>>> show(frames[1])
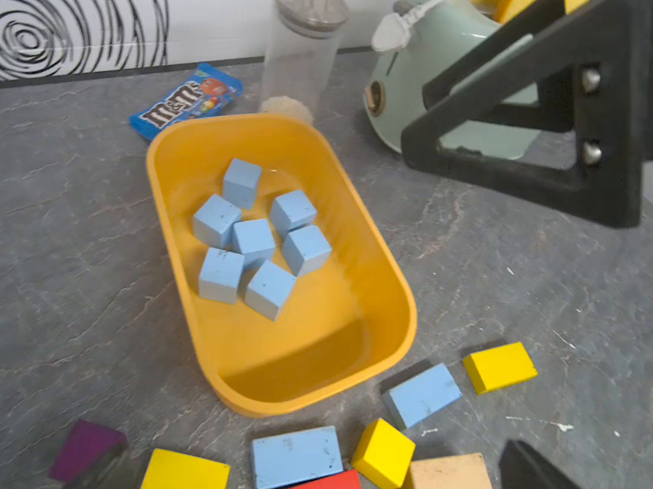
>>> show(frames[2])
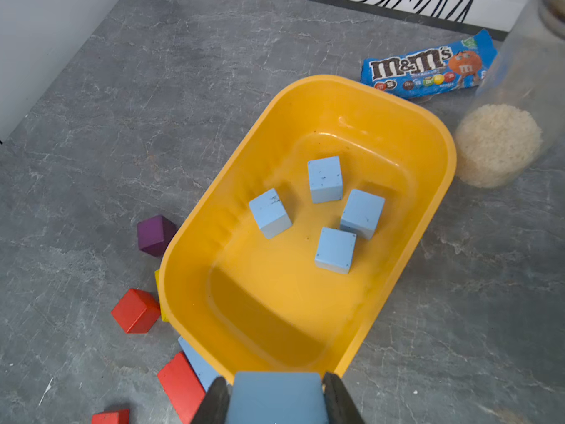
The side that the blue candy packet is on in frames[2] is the right.
